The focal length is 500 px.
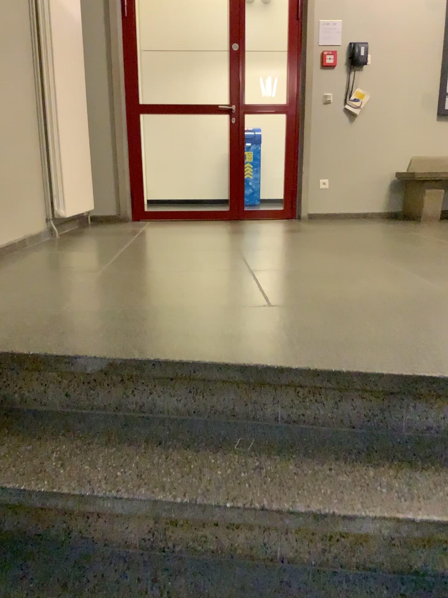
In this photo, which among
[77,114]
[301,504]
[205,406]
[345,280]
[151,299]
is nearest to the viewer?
[301,504]

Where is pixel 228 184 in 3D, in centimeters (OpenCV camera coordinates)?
(6, -108, 499)

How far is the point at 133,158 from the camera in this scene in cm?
488

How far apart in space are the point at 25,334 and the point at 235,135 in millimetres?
3870

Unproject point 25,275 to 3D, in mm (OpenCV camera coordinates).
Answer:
(-924, -78, 2330)

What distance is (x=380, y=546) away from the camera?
3.32 feet

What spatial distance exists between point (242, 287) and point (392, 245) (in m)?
1.59

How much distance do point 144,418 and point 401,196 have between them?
4135mm

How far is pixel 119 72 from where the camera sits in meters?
4.70

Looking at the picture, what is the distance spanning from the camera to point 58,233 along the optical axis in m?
3.74

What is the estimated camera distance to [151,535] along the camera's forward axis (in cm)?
109

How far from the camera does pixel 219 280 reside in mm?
2162

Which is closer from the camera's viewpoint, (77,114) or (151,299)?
(151,299)

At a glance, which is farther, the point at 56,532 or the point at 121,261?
the point at 121,261

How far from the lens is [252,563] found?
3.41 ft

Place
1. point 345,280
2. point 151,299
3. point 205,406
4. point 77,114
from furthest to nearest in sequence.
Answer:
point 77,114 > point 345,280 > point 151,299 > point 205,406

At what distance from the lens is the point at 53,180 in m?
3.67

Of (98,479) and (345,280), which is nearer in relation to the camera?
(98,479)

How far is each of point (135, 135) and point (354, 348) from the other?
13.3ft

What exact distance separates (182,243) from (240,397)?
2138mm

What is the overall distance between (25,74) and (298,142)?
2605mm

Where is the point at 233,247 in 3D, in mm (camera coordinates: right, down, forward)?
(64, -279, 3098)

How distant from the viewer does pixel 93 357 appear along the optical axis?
131cm
